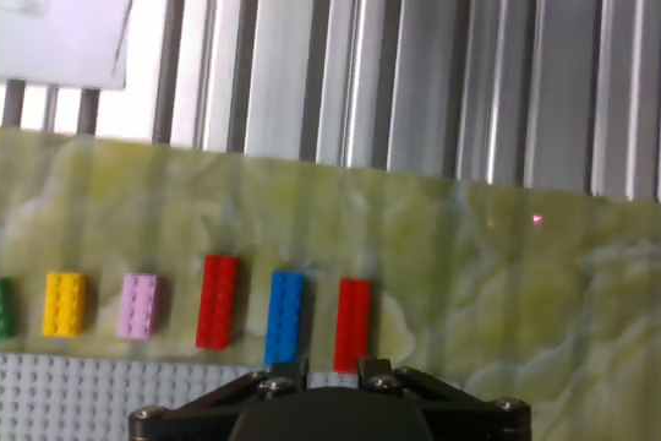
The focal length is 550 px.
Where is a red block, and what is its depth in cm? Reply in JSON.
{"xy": [355, 288], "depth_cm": 28.6}
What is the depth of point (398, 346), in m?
0.29
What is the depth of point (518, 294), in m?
0.30
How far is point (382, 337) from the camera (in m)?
0.29
